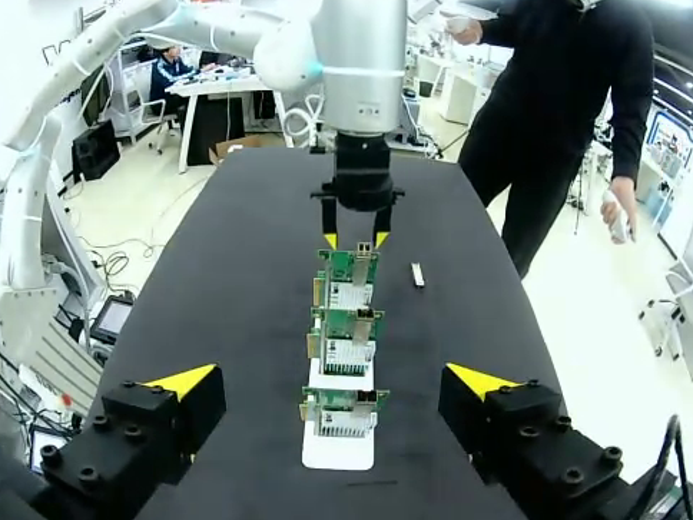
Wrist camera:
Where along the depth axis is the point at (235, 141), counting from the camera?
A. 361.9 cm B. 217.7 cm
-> B
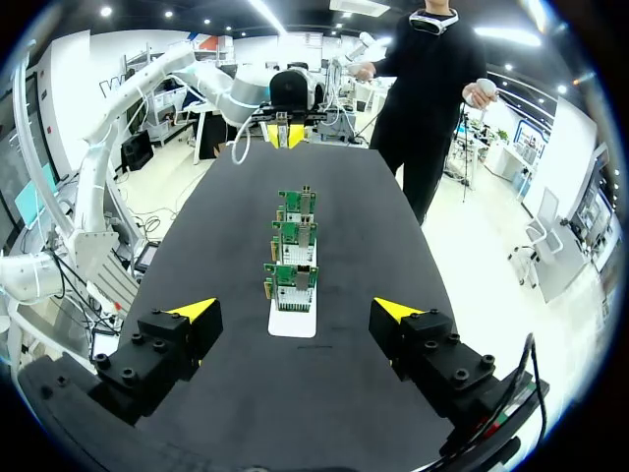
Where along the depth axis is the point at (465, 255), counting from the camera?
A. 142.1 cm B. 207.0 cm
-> A
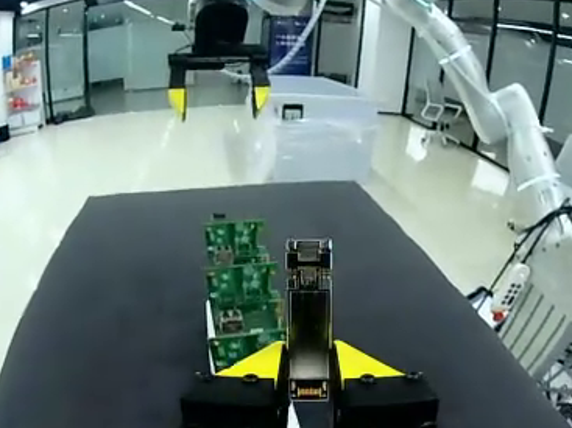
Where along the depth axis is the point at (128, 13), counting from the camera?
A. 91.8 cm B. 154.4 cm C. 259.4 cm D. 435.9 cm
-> D
